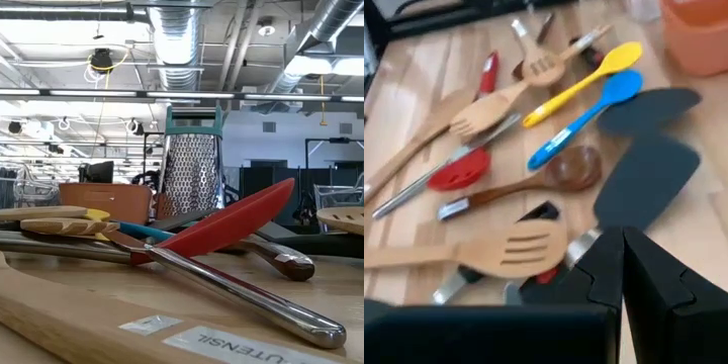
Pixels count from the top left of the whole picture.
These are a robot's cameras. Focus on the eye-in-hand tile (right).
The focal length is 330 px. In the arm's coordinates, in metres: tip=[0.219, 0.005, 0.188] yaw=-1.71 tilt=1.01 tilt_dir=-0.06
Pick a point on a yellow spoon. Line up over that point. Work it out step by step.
Yellow spoon: pixel (590, 75)
Spot straight below the gripper: (637, 355)
Error right in the image ≈ -0.034 m
Error up in the image ≈ 0.353 m
Image right, in the arm's axes = (cos(yaw), sin(yaw)) = (cos(-1.71), sin(-1.71)) = (-0.139, -0.990)
Image up, in the arm's axes = (-sin(yaw), cos(yaw)) = (0.990, -0.139)
Move = error right * image right + error up * image up = -0.034 * (-0.139, -0.990) + 0.353 * (0.990, -0.139) = (0.354, -0.015) m
Target = tip + move = (0.219, 0.005) + (0.354, -0.015) = (0.573, -0.010) m
Length of the move = sqrt(0.354^2 + (-0.015)^2) = 0.354 m
Lined up before the move (within 0.02 m)? 0.354 >= 0.02, so no
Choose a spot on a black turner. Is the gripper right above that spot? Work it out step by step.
Black turner: pixel (646, 182)
Spot straight below the gripper: (637, 355)
Error right in the image ≈ 0.024 m
Error up in the image ≈ 0.159 m
Image right, in the arm's axes = (cos(yaw), sin(yaw)) = (cos(-1.71), sin(-1.71)) = (-0.139, -0.990)
Image up, in the arm's axes = (-sin(yaw), cos(yaw)) = (0.990, -0.139)
Move = error right * image right + error up * image up = 0.024 * (-0.139, -0.990) + 0.159 * (0.990, -0.139) = (0.154, -0.046) m
Target = tip + move = (0.219, 0.005) + (0.154, -0.046) = (0.373, -0.041) m
Length of the move = sqrt(0.154^2 + (-0.046)^2) = 0.161 m
Lined up (within 0.02 m)? 0.161 >= 0.02, so no
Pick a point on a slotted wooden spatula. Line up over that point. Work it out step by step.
Slotted wooden spatula: pixel (501, 248)
Spot straight below the gripper: (637, 355)
Error right in the image ≈ -0.121 m
Error up in the image ≈ 0.089 m
Image right, in the arm's axes = (cos(yaw), sin(yaw)) = (cos(-1.71), sin(-1.71)) = (-0.139, -0.990)
Image up, in the arm's axes = (-sin(yaw), cos(yaw)) = (0.990, -0.139)
Move = error right * image right + error up * image up = -0.121 * (-0.139, -0.990) + 0.089 * (0.990, -0.139) = (0.105, 0.107) m
Target = tip + move = (0.219, 0.005) + (0.105, 0.107) = (0.324, 0.112) m
Length of the move = sqrt(0.105^2 + 0.107^2) = 0.150 m
Lined up before the move (within 0.02 m)? 0.150 >= 0.02, so no
